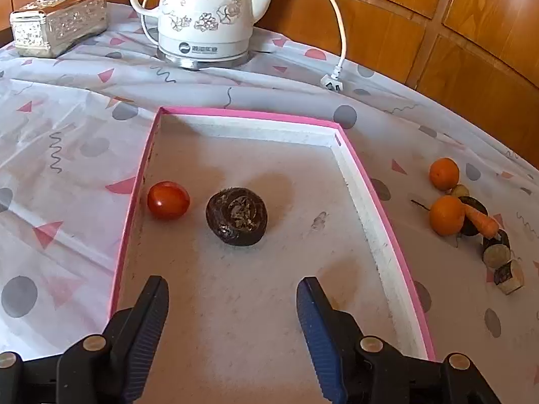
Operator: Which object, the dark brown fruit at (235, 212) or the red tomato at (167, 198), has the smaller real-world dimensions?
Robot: red tomato
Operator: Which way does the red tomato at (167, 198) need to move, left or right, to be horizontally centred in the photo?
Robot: right
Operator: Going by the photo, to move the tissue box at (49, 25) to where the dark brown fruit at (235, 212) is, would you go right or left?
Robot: right
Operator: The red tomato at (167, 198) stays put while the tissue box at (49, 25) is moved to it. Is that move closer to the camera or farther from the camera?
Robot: closer
